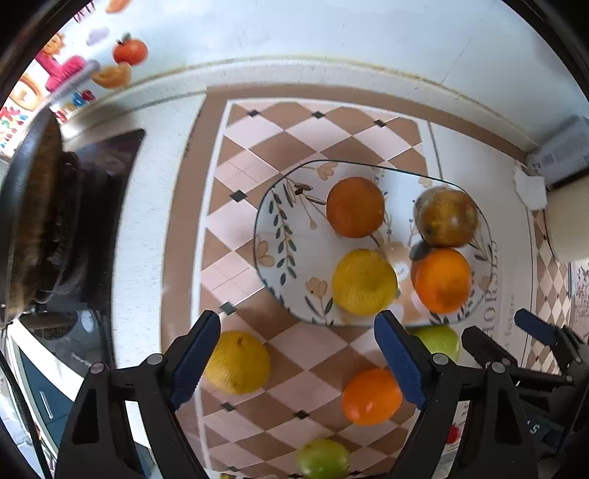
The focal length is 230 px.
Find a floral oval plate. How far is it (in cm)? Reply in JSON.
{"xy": [299, 250], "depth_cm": 21.8}
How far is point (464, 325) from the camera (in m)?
0.214
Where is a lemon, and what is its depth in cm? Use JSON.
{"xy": [364, 280], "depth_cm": 16.2}
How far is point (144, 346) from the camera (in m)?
0.211
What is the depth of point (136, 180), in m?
0.238
